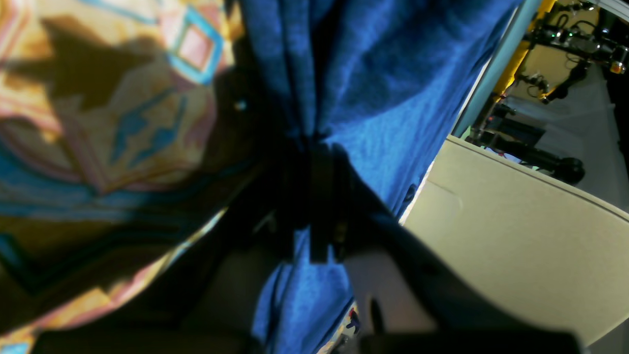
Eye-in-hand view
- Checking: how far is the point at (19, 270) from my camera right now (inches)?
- The distance between the lens and the point at (19, 270) is 2.5 inches.
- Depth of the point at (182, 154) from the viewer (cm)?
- Measured from the camera, the point at (182, 154) is 8.6 centimetres away.
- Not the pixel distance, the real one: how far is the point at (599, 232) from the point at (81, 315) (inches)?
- The distance separating the point at (599, 232) and the point at (81, 315) is roughly 26.3 inches.
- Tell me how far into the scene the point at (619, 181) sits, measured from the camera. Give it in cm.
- The camera is separated from the point at (619, 181) by 234.3 centimetres.
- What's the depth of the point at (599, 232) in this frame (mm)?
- The point at (599, 232) is at a depth of 461 millimetres.
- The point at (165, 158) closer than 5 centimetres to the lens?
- no
